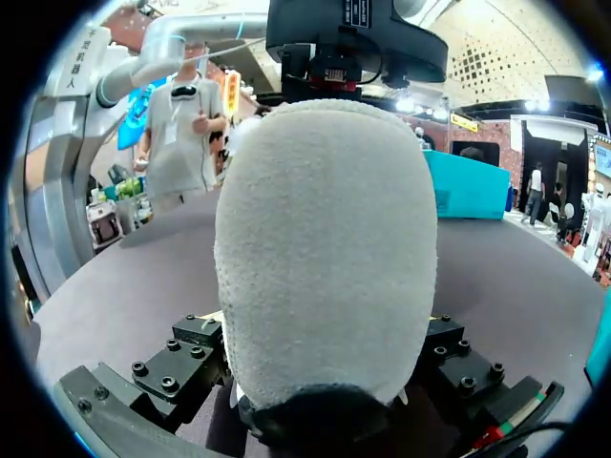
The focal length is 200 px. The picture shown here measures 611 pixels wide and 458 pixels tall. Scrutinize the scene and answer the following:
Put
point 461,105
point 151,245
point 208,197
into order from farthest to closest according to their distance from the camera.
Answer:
point 461,105, point 208,197, point 151,245

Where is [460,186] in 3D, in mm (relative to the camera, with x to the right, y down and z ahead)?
(308, -105, 350)

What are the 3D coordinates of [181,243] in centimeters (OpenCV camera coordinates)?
(-21.2, 1.4, 25.9)

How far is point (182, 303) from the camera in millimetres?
142

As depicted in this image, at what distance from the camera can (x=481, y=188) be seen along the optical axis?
0.352 m

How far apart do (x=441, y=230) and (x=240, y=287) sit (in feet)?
1.168

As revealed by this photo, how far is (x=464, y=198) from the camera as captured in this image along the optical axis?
1.184ft

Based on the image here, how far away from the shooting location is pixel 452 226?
33.3 cm

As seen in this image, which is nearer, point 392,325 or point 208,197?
point 392,325

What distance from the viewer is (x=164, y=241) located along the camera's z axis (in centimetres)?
26.3

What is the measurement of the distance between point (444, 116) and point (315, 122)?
686.3 centimetres

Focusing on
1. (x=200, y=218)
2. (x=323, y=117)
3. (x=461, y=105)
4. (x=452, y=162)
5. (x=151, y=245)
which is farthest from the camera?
(x=461, y=105)

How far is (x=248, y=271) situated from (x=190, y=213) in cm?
48.1

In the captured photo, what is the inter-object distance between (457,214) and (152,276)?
1.823 ft

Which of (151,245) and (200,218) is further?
(200,218)

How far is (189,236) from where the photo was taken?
288mm

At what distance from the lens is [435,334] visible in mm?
65

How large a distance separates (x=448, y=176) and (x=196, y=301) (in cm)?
46.0

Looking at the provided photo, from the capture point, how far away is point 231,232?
5.1 centimetres

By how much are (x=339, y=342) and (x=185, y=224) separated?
1.326 ft

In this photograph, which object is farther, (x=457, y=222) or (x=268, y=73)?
(x=268, y=73)

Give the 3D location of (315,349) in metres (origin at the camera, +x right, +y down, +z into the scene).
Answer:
(-0.001, 0.029, 0.045)

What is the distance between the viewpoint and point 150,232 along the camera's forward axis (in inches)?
11.88
